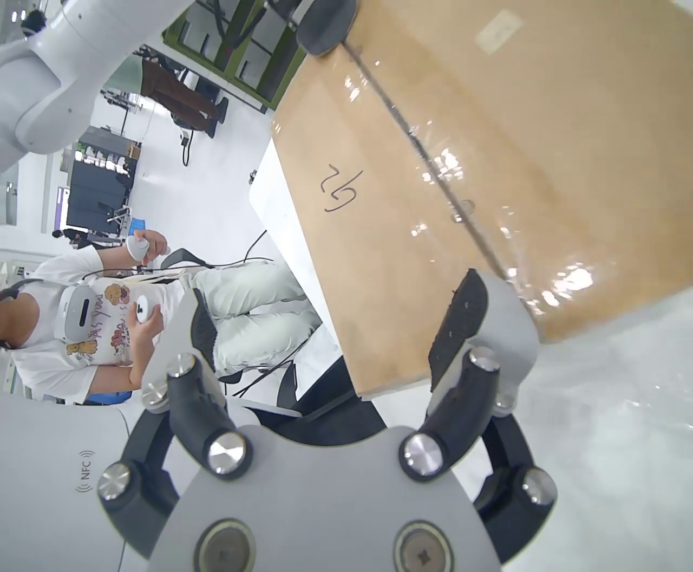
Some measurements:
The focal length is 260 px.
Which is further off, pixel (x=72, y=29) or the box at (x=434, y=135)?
Pixel (x=72, y=29)
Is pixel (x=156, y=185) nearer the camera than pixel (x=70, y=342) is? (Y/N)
N
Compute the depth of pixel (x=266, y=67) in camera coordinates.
165.6 centimetres
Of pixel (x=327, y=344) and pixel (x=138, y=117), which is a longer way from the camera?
Pixel (x=138, y=117)
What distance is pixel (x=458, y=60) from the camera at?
13.8 centimetres
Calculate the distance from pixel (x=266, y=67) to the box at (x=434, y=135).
208.3 centimetres
